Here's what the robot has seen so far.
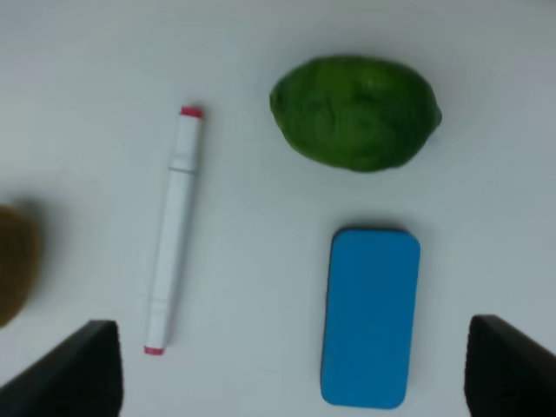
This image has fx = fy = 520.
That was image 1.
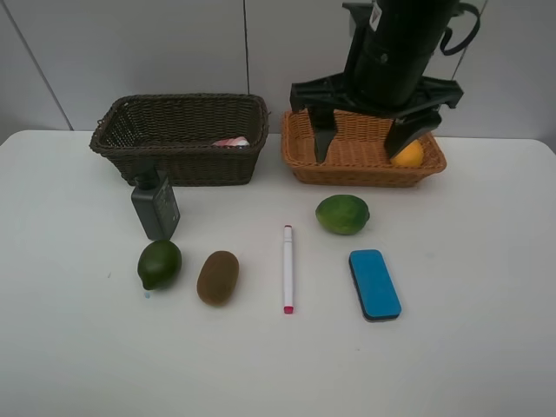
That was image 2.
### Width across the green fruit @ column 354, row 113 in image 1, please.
55 mm

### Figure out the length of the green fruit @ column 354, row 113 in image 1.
86 mm

